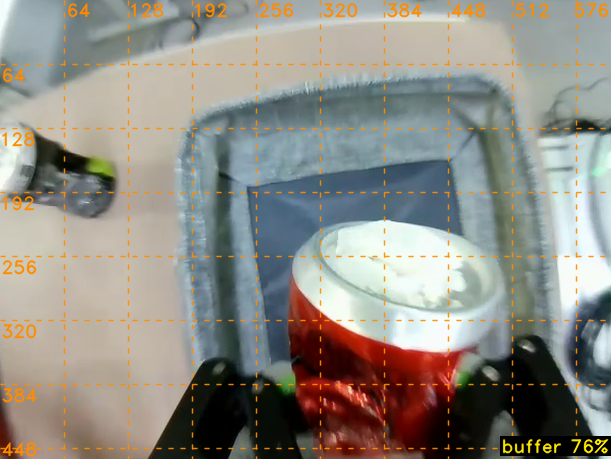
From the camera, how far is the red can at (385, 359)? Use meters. 0.092 m
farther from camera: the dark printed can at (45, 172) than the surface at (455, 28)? no
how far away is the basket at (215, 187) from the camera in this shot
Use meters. 0.242 m
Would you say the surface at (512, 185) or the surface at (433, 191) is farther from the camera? the surface at (433, 191)
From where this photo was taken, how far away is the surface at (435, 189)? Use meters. 0.270 m
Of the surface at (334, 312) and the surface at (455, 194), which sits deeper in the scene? the surface at (455, 194)
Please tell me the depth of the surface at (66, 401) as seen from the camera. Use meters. 0.284 m
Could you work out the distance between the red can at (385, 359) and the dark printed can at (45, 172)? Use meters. 0.236 m
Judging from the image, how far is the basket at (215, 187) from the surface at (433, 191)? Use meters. 0.161 m
